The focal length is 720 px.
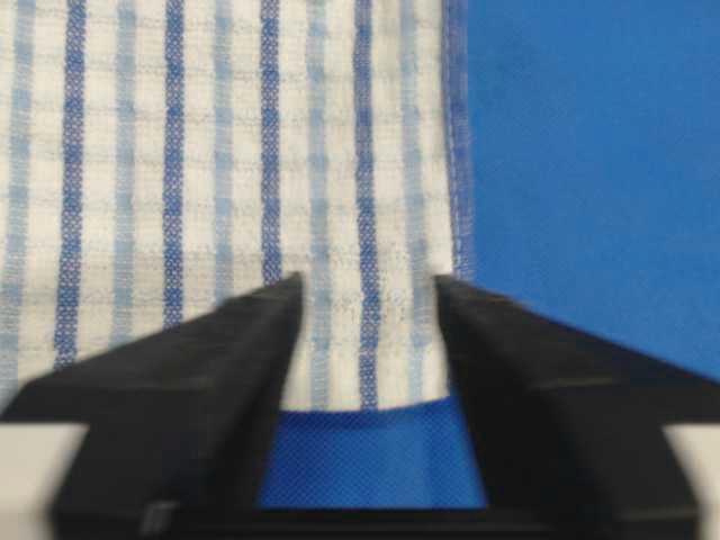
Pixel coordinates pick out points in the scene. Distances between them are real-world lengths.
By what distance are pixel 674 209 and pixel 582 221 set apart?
0.031 m

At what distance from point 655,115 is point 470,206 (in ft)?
0.222

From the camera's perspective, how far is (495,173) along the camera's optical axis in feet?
0.707

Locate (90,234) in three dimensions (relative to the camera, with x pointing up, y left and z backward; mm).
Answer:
(9, 72, -201)

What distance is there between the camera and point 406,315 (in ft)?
0.685

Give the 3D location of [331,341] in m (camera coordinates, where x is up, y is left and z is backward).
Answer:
(-0.022, 0.005, -0.206)

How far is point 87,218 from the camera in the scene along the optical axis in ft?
0.661

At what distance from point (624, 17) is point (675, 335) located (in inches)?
4.00

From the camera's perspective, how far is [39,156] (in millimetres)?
201

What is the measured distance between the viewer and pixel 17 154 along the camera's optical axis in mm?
200

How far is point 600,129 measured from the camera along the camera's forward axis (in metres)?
0.221

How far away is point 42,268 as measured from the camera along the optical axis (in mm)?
199

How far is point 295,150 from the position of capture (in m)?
0.210

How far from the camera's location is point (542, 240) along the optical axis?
21.5cm

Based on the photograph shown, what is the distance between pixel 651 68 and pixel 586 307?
0.262 feet

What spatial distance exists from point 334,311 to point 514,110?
82 mm

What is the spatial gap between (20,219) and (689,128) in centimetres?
20.3

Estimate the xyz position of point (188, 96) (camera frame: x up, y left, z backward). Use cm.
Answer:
(4.9, 4.6, -20.8)
